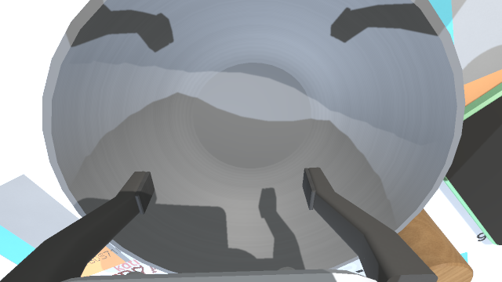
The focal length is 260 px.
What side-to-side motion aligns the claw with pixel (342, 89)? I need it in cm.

6.1 centimetres right to line up with pixel (342, 89).

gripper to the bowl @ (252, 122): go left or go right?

From what I can see, right.

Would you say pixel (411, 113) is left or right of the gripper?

right

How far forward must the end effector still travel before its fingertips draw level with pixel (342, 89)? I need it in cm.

4.3 centimetres in the pointing direction.

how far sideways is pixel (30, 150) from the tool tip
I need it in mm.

Roughly 129 millimetres left.

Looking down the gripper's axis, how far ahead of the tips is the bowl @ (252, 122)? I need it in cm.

Around 5.0 centimetres to go.

